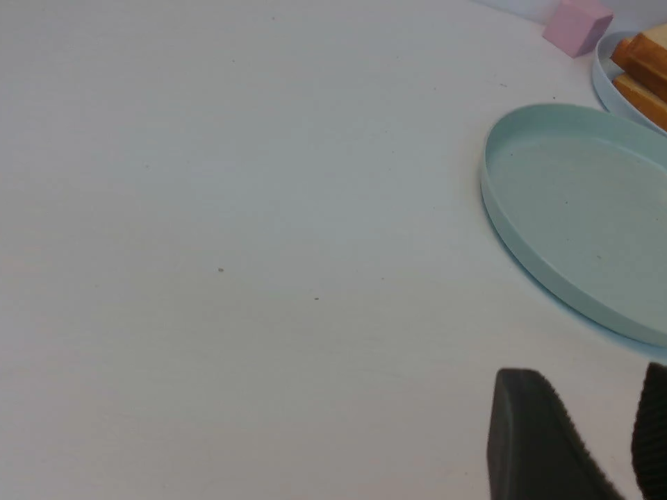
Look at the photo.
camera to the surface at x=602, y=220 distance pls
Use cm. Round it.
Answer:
36 cm
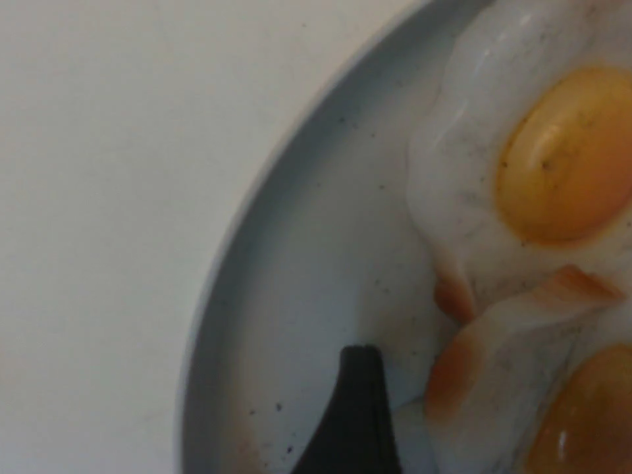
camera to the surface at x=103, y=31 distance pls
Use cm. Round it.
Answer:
11 cm
